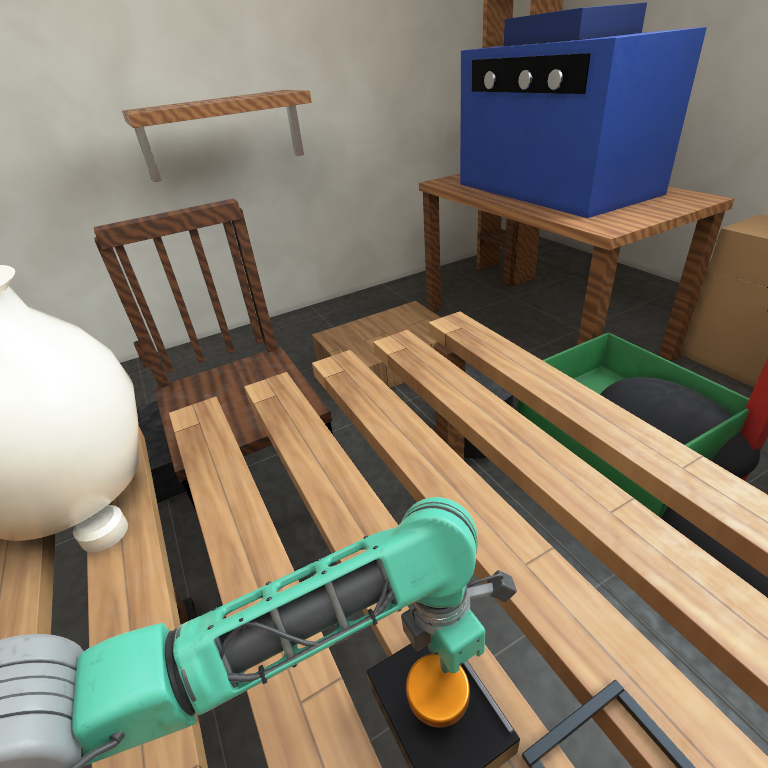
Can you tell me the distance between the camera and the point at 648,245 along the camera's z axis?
132.25 inches

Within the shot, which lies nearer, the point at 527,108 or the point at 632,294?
the point at 527,108

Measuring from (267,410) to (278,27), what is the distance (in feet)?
7.944

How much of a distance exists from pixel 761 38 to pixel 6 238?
4.011 meters

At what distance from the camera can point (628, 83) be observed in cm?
177.4

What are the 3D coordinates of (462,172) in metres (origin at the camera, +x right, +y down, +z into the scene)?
(0.432, -1.165, 2.620)

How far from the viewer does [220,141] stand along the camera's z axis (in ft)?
8.888

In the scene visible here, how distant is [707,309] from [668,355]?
28.6 centimetres

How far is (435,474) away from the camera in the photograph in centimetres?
102.3

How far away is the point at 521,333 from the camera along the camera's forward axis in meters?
2.885

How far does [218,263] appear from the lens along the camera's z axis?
3021mm

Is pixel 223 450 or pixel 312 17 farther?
pixel 312 17

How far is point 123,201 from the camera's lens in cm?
262.1

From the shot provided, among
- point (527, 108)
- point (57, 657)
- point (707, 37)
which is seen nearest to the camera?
point (57, 657)

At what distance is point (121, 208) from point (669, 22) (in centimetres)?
332.2

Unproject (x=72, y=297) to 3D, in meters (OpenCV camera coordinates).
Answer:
(-1.782, -0.495, 2.720)

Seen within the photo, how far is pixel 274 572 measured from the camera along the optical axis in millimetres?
860

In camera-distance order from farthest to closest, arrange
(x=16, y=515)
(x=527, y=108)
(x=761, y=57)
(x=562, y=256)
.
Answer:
(x=562, y=256)
(x=761, y=57)
(x=527, y=108)
(x=16, y=515)

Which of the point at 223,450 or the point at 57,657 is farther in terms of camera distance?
the point at 223,450

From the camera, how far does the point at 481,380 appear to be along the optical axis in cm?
200.9

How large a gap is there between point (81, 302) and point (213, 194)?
98.9 centimetres

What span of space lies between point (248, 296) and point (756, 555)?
5.502ft

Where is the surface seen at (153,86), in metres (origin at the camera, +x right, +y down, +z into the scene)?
(-1.187, -1.532, 2.448)
